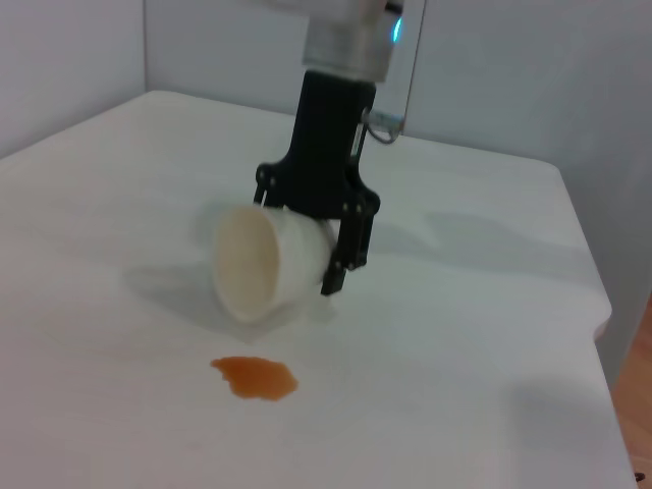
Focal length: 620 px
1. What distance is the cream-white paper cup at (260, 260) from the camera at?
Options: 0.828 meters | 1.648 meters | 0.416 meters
0.416 meters
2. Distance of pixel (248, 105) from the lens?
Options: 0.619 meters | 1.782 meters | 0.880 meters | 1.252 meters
0.880 meters
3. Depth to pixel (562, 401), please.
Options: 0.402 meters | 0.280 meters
0.402 meters
